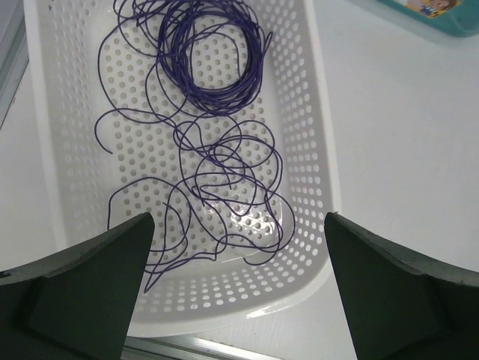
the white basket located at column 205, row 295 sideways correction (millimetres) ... left 32
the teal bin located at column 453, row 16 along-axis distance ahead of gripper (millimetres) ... 296
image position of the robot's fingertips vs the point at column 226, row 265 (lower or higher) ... higher
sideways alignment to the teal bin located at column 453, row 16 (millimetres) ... right 256
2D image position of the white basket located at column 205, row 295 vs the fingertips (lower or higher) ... lower
